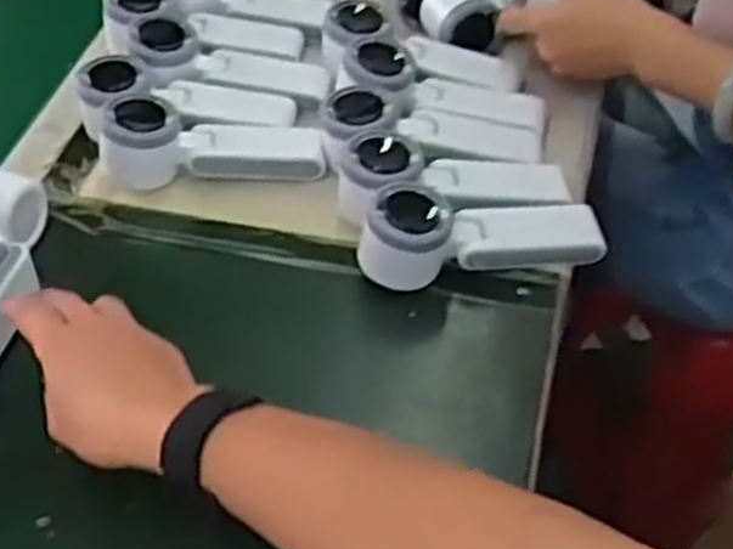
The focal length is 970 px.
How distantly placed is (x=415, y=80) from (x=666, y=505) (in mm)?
608

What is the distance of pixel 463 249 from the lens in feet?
2.164

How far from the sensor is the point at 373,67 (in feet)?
2.515

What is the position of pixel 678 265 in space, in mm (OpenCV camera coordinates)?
(280, -8, 866)

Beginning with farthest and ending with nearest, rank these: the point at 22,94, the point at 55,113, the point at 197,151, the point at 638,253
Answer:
the point at 22,94 → the point at 638,253 → the point at 55,113 → the point at 197,151

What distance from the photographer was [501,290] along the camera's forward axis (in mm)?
662

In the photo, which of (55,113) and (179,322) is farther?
(55,113)

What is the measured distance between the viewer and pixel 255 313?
2.148 ft

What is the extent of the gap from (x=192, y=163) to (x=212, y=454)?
315mm

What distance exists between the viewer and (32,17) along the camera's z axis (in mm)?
1063

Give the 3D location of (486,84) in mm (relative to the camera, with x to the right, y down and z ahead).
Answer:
(94, -149, 763)

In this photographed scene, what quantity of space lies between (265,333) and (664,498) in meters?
0.639

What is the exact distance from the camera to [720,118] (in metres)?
0.681

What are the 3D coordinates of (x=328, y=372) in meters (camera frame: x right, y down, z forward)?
(-0.025, 0.064, 0.631)

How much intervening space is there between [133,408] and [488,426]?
21.4 cm

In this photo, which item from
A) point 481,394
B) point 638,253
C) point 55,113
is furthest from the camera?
point 638,253

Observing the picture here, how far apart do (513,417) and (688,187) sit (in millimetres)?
337

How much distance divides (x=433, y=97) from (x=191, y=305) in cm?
25.4

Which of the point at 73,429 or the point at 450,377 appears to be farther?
the point at 450,377

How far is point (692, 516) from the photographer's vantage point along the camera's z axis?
1.069 m

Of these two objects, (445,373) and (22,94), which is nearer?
(445,373)

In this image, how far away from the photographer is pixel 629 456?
111.2cm

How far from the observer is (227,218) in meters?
0.734
